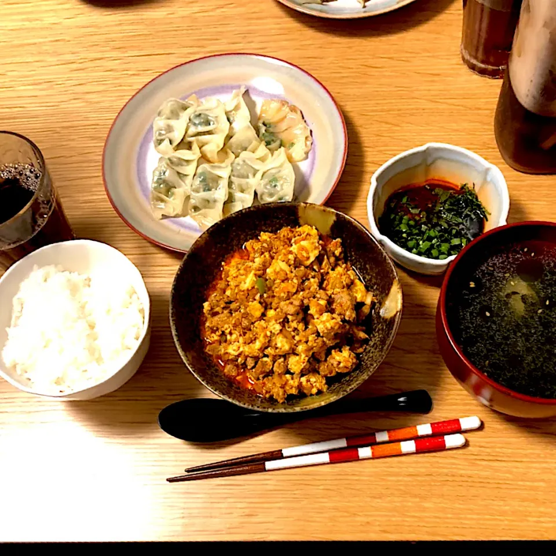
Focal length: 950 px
Estimate the distance from the camera to the chopstick at <335, 457>.
(A) 337 mm
(B) 83 mm
(C) 677 mm
(D) 168 mm
(C) 677 mm

Is the surface at <97, 229> or the minced meat dish at <286, 314> the nearer one?
(A) the surface at <97, 229>
(B) the minced meat dish at <286, 314>
(B) the minced meat dish at <286, 314>

depth from camera for the black ceramic bowl at <234, 241>
(A) 716 mm
(B) 1189 mm
(C) 260 mm
(D) 431 mm
(A) 716 mm

